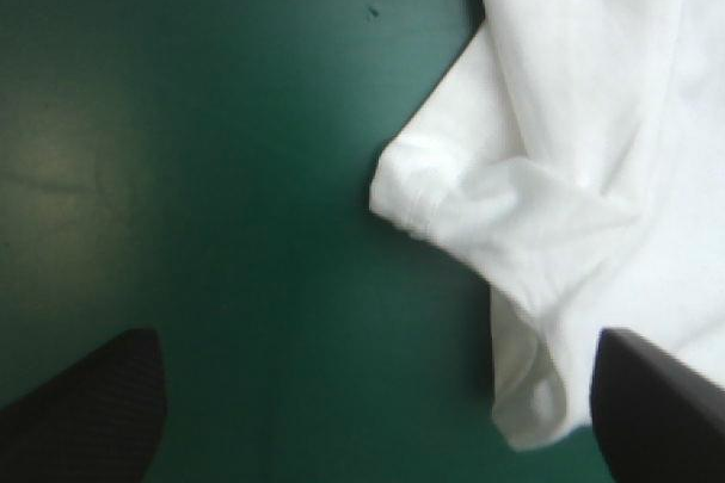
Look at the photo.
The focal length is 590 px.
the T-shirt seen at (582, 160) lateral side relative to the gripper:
right
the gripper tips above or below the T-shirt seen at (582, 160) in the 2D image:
below
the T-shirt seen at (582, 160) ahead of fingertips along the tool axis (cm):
6
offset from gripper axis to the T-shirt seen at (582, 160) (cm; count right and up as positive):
(6, 3)
